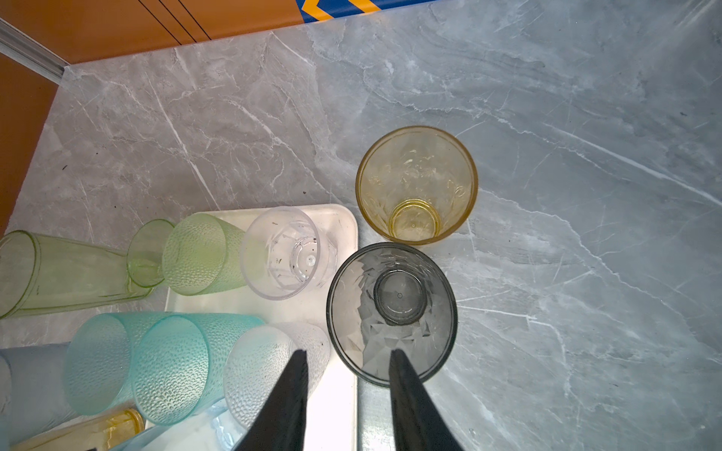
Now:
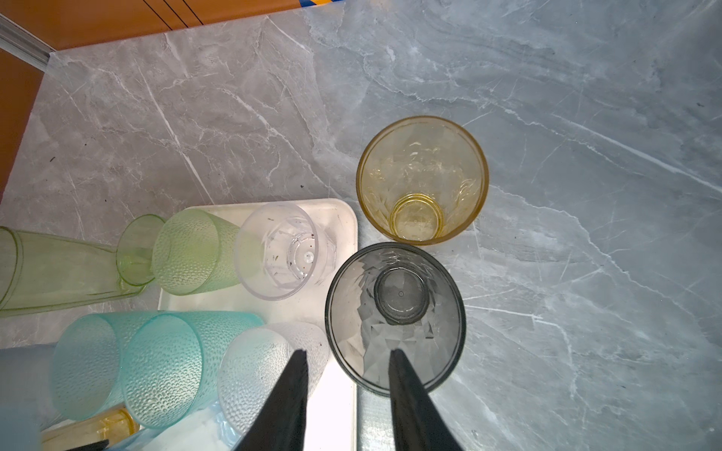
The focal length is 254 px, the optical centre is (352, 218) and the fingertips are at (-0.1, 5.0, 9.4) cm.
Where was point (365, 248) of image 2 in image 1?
[364, 248]
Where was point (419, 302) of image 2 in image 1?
[417, 303]
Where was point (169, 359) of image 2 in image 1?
[175, 359]
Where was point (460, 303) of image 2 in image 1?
[453, 300]
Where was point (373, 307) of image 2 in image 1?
[373, 308]
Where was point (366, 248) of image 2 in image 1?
[364, 248]
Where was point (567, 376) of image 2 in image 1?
[561, 374]
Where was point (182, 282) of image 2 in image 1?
[189, 283]
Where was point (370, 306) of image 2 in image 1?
[369, 307]
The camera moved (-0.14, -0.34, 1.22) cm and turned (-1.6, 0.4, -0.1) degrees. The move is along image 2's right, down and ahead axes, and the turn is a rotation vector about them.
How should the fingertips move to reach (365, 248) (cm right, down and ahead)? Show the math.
In image 1: (364, 248)
Lens distortion: small
With the camera's turn undone = (364, 248) rotated by (1.6, -0.4, 0.1) degrees = (362, 241)
Disparity in y = 241 − 248 = -7 px, too small to triangulate
Depth ≈ 16.2 cm
Right of the camera = (x − centre x) × depth ÷ focal length = (365 − 352) × 16.2 ÷ 254 = 0.8 cm
Down from the camera = (y − centre y) × depth ÷ focal length = (248 − 218) × 16.2 ÷ 254 = 1.9 cm
From the fingertips = (right, down, depth) − fingertips = (0.8, 1.9, 16.2) − (-0.1, 5.0, 9.4) = (0.9, -3.1, 6.8) cm
If I closed now, would that point be between the fingertips? no
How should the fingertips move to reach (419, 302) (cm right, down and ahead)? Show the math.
In image 1: (417, 303)
Lens distortion: small
With the camera's turn undone = (417, 303) rotated by (1.6, -0.4, 0.1) degrees = (414, 295)
Disparity in y = 295 − 302 = -7 px, too small to triangulate
Depth ≈ 15.7 cm
Right of the camera ≈ 4.2 cm
Down from the camera ≈ 4.9 cm
From the fingertips = (right, down, depth) − fingertips = (4.2, 4.9, 15.7) − (-0.1, 5.0, 9.4) = (4.3, -0.1, 6.3) cm
If I closed now, would that point be between the fingertips? no
